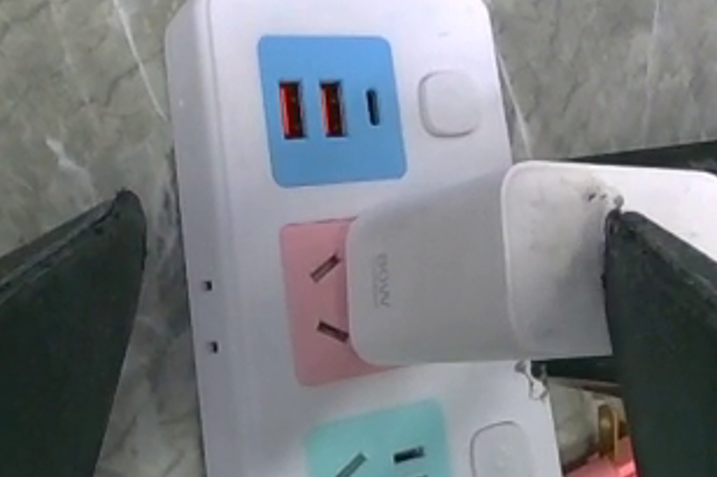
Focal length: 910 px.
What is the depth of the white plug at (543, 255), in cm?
14.5
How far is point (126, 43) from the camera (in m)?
0.22
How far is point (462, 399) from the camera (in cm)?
20.6
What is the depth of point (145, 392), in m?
0.20
